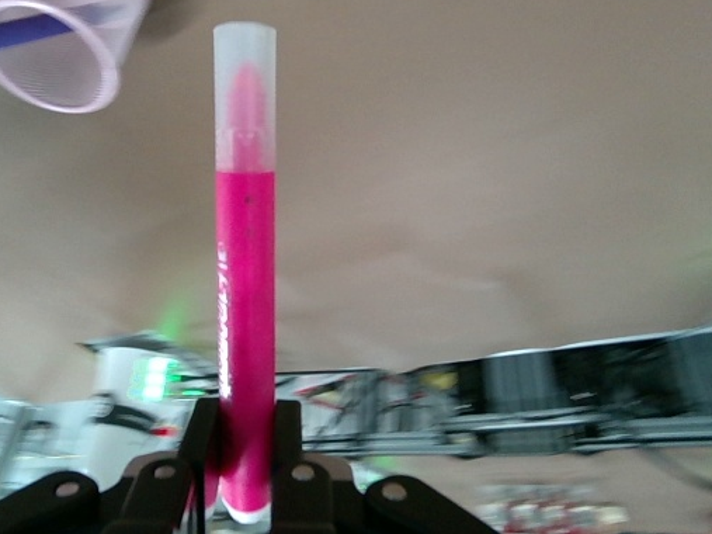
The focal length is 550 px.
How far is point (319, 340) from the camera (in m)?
0.90
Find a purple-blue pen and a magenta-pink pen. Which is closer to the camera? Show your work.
Purple-blue pen: at (24, 31), depth ≈ 35.2 cm
Magenta-pink pen: at (242, 274), depth ≈ 13.4 cm
Depths: 13.4 < 35.2
Answer: magenta-pink pen
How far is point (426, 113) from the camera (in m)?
0.47
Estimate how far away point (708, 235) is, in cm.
56.4
